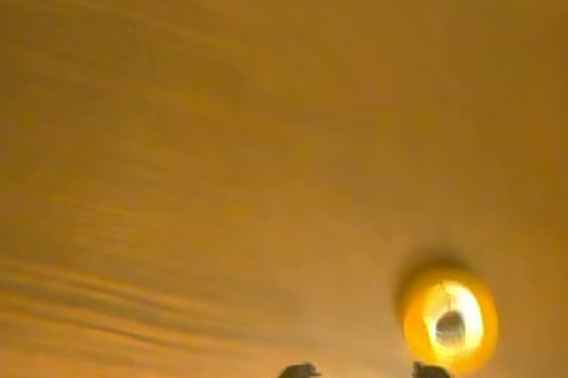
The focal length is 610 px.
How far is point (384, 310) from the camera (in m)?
0.38
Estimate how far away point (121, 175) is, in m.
0.34
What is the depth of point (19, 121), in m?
0.33
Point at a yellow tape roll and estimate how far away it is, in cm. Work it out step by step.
Pixel: (444, 302)
Edge pixels: (401, 320), (498, 320)
Size in the image = 498 - 401 = 97 px
True size ~ 6.1 cm
Depth = focal length * true size / size in the image = 610 * 6.1 / 97 = 38.4 cm
